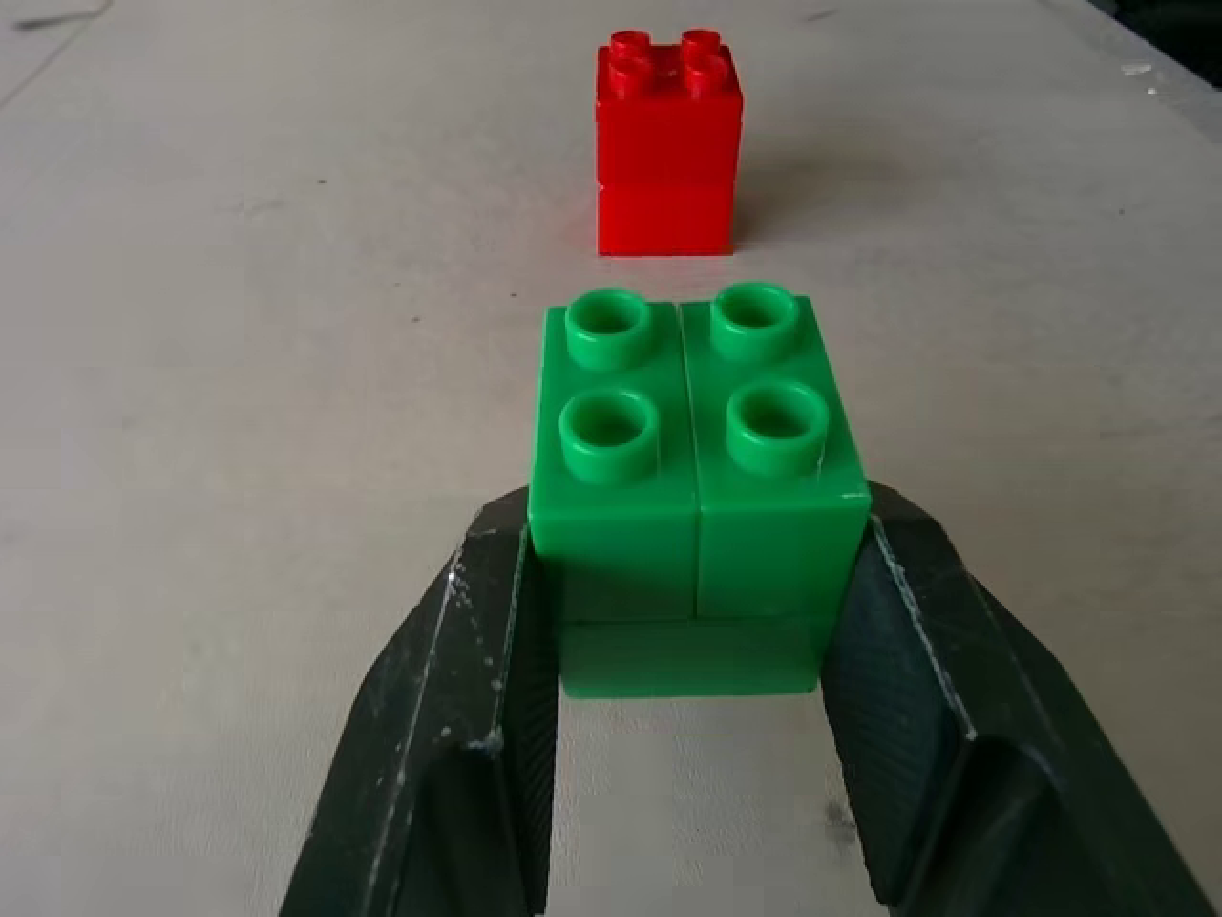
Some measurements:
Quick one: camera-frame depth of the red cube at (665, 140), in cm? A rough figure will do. Looks like 17 cm.
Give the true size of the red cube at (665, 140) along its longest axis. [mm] Around 49 mm long.
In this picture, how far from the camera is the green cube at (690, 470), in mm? I'd estimate 74 mm.
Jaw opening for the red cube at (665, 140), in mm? The red cube at (665, 140): about 32 mm.
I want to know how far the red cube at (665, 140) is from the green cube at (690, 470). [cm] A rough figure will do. About 12 cm.
